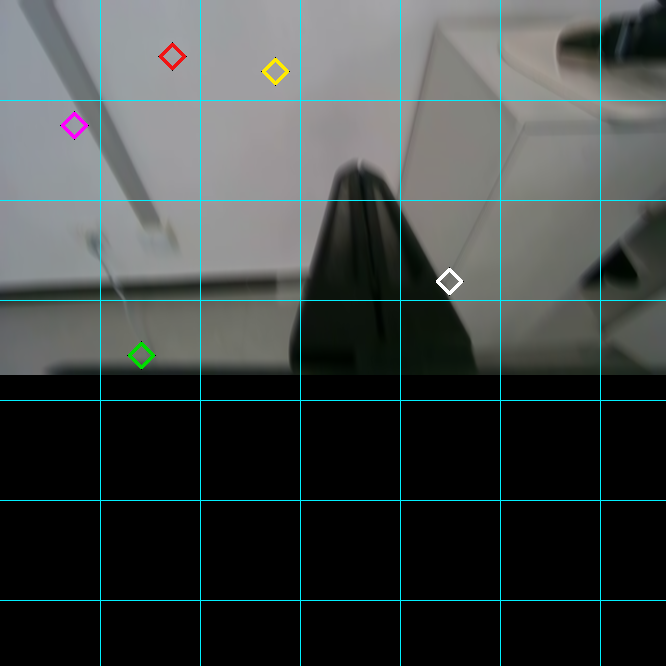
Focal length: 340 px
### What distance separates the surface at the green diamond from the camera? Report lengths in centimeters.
70.2 centimetres.

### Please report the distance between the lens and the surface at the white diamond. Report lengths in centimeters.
42.0 centimetres.

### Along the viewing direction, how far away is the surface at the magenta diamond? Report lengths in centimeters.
47.5 centimetres.

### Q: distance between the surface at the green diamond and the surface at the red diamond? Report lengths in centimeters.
61.8 centimetres.

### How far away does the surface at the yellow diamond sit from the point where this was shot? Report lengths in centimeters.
45.2 centimetres.

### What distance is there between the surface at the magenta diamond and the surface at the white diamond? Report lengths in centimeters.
55.5 centimetres.

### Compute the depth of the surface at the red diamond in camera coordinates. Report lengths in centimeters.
42.6 centimetres.

